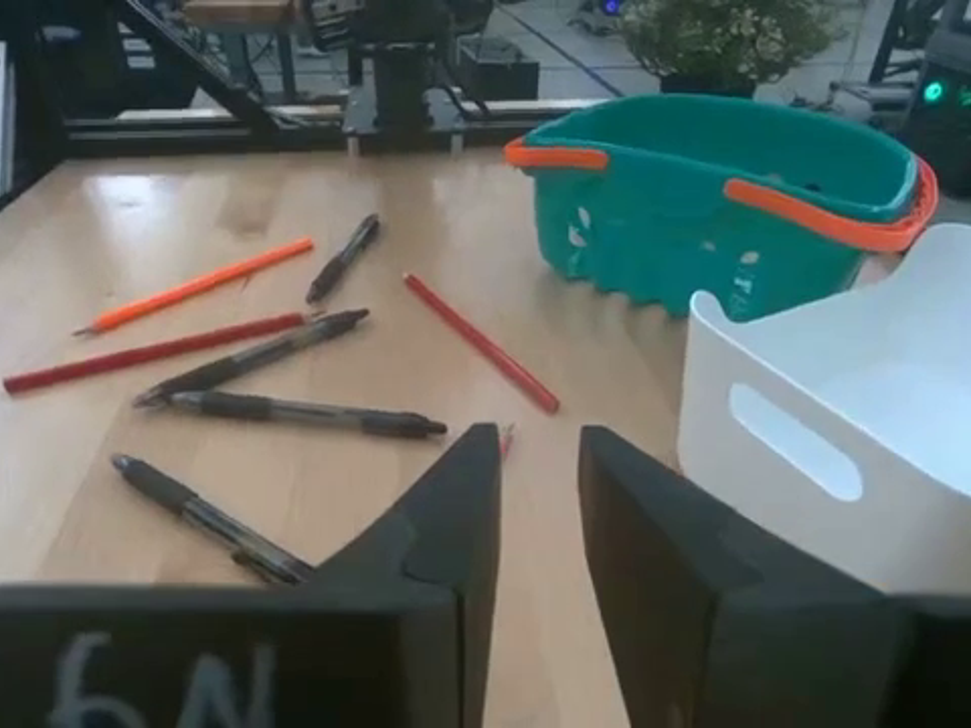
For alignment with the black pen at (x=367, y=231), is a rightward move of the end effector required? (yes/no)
No.
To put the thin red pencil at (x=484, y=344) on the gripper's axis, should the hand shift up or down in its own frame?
Move down.
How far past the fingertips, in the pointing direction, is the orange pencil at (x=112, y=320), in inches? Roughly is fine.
That'd be 11 in.
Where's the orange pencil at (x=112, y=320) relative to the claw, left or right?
For the orange pencil at (x=112, y=320), it's left.
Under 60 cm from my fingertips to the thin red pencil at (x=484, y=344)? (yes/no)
Yes.
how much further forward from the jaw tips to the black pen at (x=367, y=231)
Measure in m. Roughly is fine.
About 0.41 m, forward only.
